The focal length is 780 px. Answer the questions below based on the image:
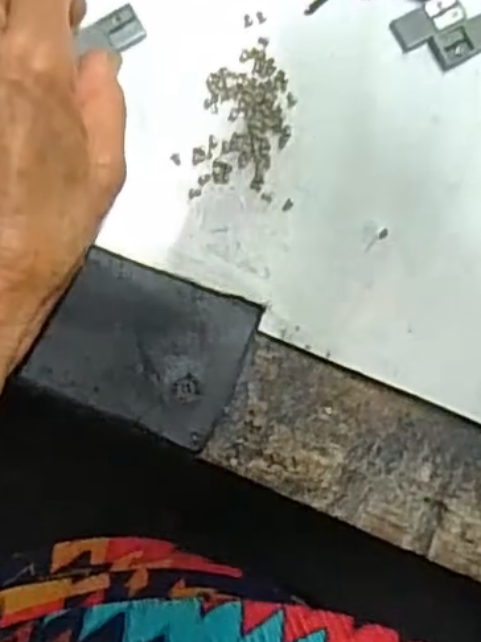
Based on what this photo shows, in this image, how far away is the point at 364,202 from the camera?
298 mm

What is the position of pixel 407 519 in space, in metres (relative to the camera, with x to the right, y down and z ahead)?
(0.063, 0.075, 0.303)

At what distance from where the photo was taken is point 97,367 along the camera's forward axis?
269 mm

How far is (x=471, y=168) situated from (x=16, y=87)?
0.587 ft

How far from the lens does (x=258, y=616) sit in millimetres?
299

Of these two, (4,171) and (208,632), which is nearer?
(4,171)

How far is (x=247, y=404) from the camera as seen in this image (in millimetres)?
290

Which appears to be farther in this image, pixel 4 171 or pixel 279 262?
pixel 279 262

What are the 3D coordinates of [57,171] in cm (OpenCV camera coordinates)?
(-5.2, -4.3, 21.7)

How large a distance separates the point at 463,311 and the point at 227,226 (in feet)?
0.31

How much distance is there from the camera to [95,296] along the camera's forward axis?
26.8cm

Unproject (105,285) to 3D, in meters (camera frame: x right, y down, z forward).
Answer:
(-0.047, -0.012, 0.268)

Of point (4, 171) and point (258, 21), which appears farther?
point (258, 21)

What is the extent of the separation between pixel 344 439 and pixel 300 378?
2.8cm

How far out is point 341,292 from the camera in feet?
0.96

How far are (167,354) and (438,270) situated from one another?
10.8 cm

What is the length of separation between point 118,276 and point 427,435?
0.13m

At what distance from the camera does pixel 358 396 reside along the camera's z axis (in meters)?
0.30

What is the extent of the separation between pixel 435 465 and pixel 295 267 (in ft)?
0.31

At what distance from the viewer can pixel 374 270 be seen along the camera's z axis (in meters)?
0.29

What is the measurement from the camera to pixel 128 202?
27.8cm
